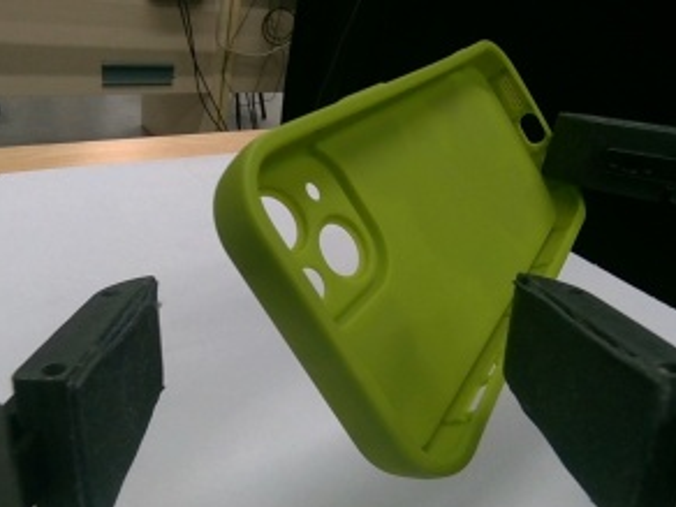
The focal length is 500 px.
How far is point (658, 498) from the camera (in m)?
0.066
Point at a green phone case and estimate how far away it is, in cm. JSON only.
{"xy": [399, 172], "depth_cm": 13.4}
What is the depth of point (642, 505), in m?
0.066
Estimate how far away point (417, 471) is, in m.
0.097
